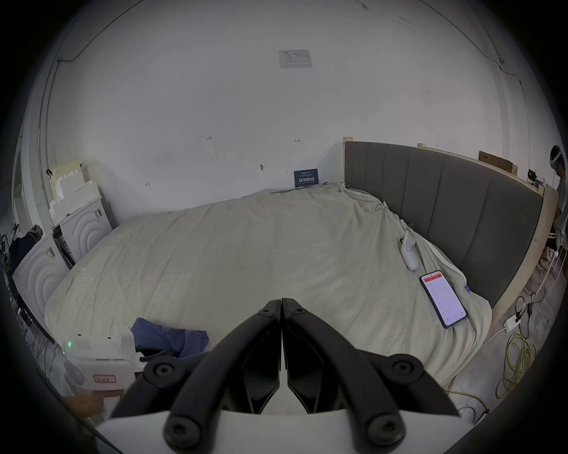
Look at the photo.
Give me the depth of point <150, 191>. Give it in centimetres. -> 109.7 cm
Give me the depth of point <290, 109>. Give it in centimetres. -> 96.1 cm
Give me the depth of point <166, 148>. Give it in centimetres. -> 97.0 cm
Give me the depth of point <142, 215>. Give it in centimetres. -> 116.5 cm
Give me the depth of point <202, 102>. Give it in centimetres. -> 85.9 cm
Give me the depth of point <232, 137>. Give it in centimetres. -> 101.2 cm
